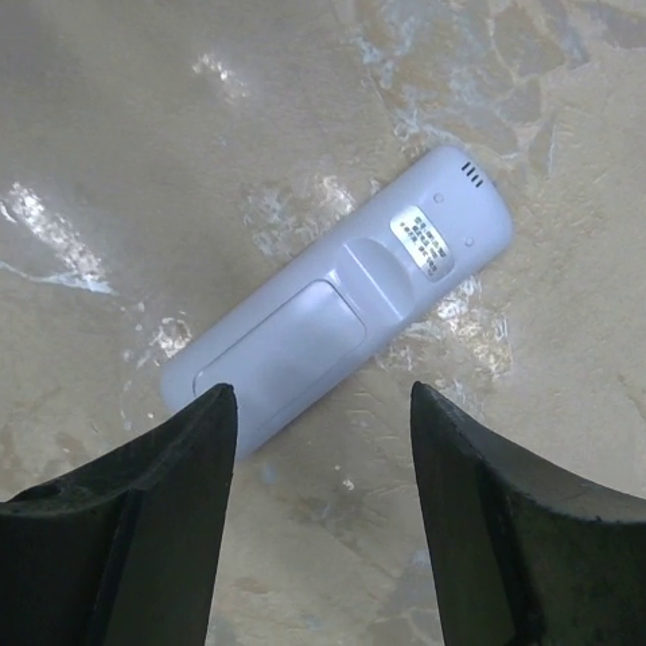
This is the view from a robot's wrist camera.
Q: Give three numbers, x, y, z, in inches: the position of the small grey sticker relative to the camera, with axes x forward, y left, z up.
A: (7.1, -1.2, 1.4)
Q: Give three numbers, x, y, z, in inches: the position of the white remote control relative to the camera, with axes x forward, y left, z up.
A: (7.2, -0.6, 0.7)
